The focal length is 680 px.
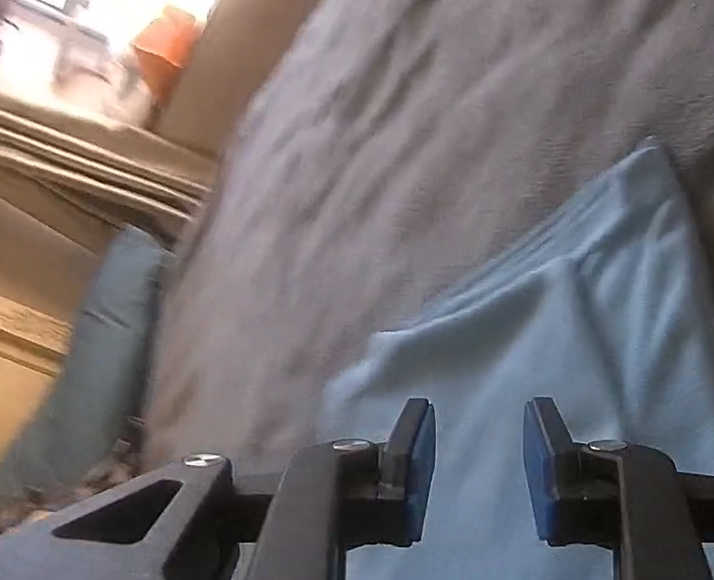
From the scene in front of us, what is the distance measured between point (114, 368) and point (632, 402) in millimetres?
1128

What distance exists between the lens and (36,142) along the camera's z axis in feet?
6.133

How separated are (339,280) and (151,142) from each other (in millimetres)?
1655

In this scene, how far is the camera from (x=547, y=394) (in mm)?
235

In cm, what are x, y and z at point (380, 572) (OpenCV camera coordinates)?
(0.7, 13.1, 29.7)

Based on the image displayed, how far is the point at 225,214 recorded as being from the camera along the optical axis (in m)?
0.976

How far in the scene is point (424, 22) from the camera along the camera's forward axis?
1.691 ft

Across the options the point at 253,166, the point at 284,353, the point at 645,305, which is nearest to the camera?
the point at 645,305

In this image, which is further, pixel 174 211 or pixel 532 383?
pixel 174 211

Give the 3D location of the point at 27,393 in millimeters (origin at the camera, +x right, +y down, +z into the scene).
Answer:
(-881, 275, 1638)

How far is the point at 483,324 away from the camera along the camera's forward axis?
27.8 cm

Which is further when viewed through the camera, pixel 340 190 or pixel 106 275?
pixel 106 275

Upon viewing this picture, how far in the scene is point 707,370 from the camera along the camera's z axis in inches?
6.98

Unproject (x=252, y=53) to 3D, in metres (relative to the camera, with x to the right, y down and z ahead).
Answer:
(-0.314, -0.658, 1.830)

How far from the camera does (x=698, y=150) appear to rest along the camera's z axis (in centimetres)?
21.7

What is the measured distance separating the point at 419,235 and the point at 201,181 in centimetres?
169.6

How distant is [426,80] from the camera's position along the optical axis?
47.2cm

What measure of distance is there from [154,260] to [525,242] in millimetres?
1265

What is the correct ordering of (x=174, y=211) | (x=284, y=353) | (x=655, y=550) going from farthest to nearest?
(x=174, y=211) → (x=284, y=353) → (x=655, y=550)

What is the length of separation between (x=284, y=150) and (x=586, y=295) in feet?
1.968

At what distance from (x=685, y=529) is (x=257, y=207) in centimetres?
75.3

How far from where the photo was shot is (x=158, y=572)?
2.66 inches

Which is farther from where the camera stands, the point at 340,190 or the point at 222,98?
the point at 222,98
